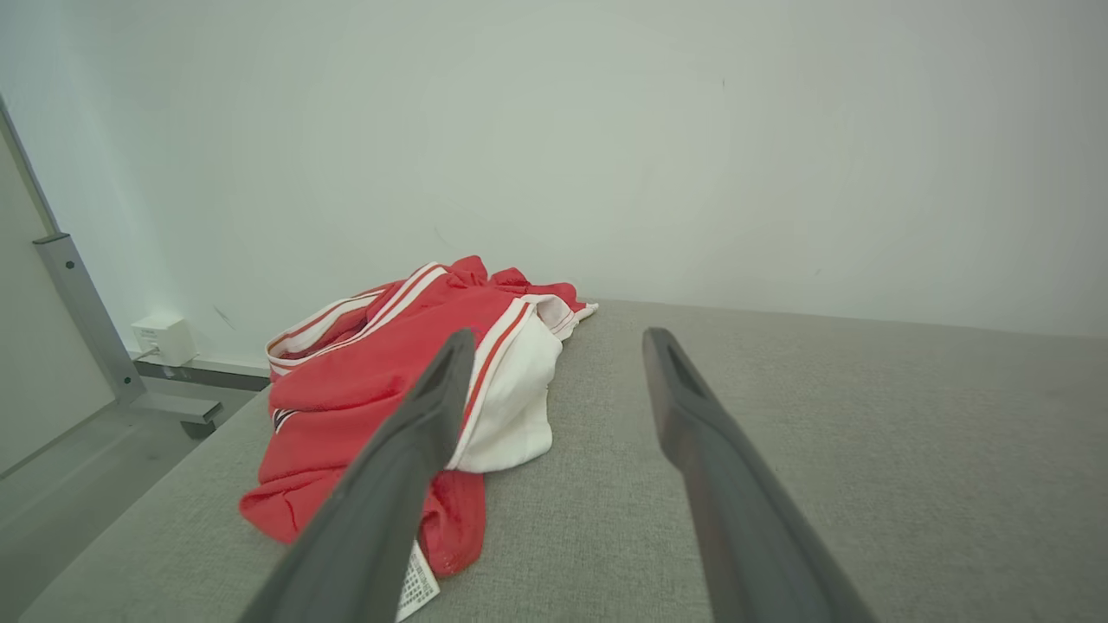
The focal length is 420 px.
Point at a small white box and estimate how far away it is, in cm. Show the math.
Location: (164, 340)
Endpoints: (158, 313), (168, 365)
Size in the image = sqrt((168 - 158)**2 + (365 - 313)**2) = 53 px
Physical size ~ 10.4 cm
Depth = focal length * physical size / size in the image = 420 * 10.4 / 53 = 82.4 cm
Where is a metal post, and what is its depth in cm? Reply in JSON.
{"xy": [86, 319], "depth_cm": 65.0}
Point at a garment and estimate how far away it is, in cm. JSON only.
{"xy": [373, 390], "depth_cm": 23.2}
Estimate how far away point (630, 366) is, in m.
0.355
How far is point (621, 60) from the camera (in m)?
0.541
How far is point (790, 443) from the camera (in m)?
0.276
